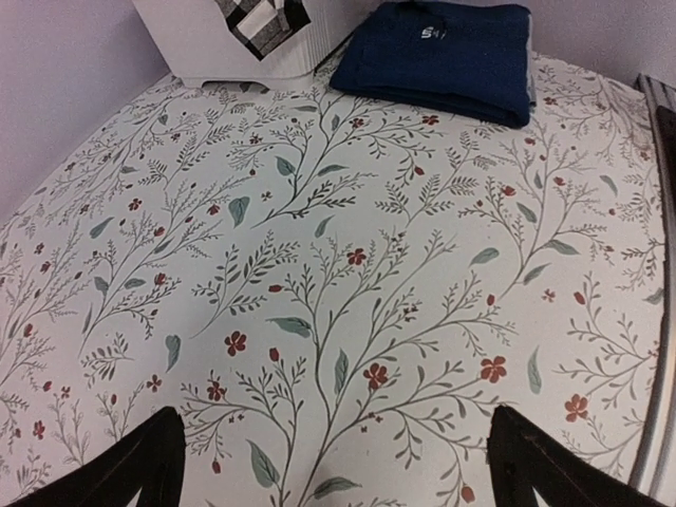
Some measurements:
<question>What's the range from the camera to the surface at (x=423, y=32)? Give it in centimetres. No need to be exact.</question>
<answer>38 centimetres</answer>
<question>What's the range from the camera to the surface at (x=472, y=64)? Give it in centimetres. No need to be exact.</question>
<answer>33 centimetres</answer>
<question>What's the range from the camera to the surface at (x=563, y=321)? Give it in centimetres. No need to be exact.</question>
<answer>21 centimetres</answer>
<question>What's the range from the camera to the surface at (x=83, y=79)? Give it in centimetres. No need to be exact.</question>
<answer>41 centimetres</answer>
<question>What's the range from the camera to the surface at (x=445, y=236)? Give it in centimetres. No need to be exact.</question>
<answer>26 centimetres</answer>
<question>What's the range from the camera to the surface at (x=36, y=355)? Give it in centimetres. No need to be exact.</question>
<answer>24 centimetres</answer>
